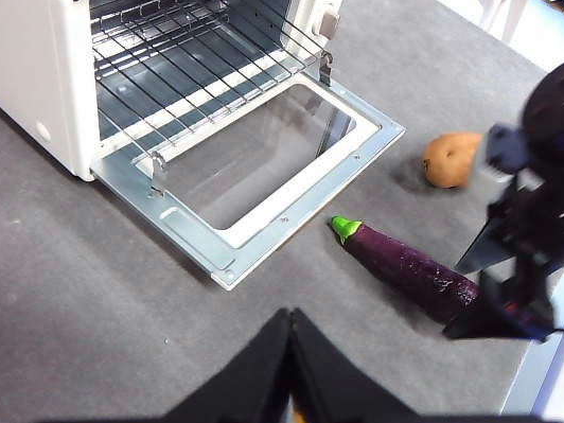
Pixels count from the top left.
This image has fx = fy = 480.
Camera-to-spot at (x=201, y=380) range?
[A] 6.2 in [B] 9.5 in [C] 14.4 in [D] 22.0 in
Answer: C
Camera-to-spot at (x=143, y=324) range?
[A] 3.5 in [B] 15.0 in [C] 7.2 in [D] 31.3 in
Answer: B
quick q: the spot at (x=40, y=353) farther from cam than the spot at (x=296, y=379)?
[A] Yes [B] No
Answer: A
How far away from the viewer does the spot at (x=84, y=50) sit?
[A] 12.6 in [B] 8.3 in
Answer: A
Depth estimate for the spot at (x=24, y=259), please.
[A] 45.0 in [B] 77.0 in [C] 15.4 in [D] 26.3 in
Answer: C
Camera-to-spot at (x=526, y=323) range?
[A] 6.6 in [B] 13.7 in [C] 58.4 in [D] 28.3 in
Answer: B
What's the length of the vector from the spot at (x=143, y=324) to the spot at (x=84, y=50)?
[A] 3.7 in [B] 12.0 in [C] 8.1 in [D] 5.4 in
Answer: C
